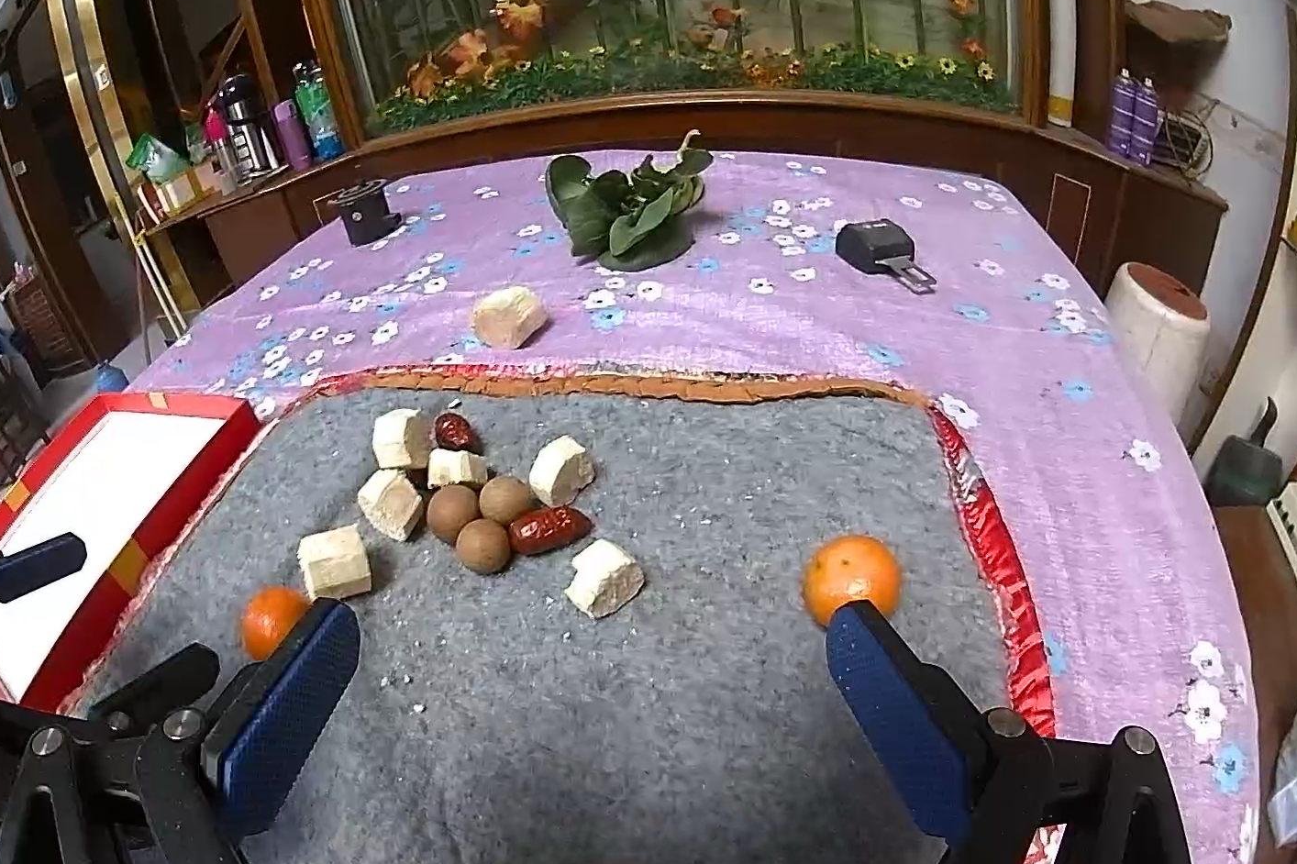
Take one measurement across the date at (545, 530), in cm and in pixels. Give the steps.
True size ≈ 3.3 cm
Endpoints: (509, 541), (588, 517)
Apparent size = sqrt((588 - 509)^2 + (541 - 517)^2) = 83 px
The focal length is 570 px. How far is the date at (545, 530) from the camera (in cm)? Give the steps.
Distance from the camera = focal length * true size / apparent size = 570 * 3.3 / 83 = 22.7 cm
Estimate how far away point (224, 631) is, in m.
0.21
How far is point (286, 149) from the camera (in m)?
1.33
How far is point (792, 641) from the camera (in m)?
0.18
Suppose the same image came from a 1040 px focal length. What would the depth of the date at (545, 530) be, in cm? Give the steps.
Distance from the camera = focal length * true size / apparent size = 1040 * 3.3 / 83 = 41.3 cm
